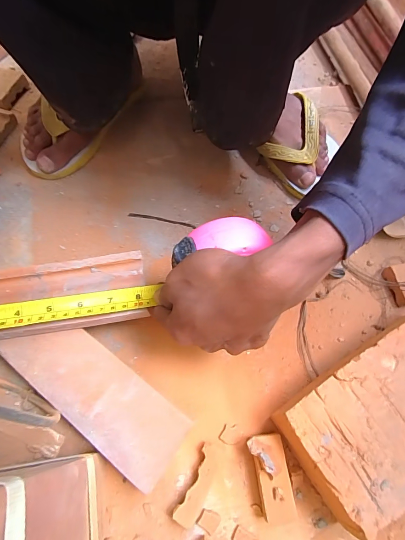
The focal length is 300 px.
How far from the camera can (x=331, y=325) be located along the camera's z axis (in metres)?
0.330

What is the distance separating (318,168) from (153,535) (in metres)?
0.421

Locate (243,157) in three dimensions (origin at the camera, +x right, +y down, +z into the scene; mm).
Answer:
(57, -157, 424)

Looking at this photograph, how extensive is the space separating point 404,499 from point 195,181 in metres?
0.375

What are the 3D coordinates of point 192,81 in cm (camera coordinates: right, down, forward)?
(-1.2, -22.5, 36.3)

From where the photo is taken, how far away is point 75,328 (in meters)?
0.276

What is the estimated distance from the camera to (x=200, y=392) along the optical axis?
29.6 cm

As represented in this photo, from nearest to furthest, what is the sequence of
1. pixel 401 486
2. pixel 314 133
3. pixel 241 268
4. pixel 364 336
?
pixel 241 268
pixel 401 486
pixel 364 336
pixel 314 133

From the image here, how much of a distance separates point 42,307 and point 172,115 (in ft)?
1.118

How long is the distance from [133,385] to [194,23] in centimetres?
35.6

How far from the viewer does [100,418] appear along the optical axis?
24.9cm

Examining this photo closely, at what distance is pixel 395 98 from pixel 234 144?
17.1 cm

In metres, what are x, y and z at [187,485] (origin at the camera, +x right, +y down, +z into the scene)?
(-0.013, 0.187, 0.265)

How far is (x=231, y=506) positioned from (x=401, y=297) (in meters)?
0.270

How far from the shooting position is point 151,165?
16.47 inches

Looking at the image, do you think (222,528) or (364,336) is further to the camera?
(364,336)

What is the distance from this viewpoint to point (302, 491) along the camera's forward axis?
265 millimetres

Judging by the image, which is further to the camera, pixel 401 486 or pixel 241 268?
pixel 401 486

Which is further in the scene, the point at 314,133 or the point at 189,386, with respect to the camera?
the point at 314,133

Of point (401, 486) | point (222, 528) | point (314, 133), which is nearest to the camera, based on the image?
point (401, 486)

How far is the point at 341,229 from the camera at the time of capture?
164 mm

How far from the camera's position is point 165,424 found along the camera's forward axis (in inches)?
9.74

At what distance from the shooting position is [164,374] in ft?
0.987
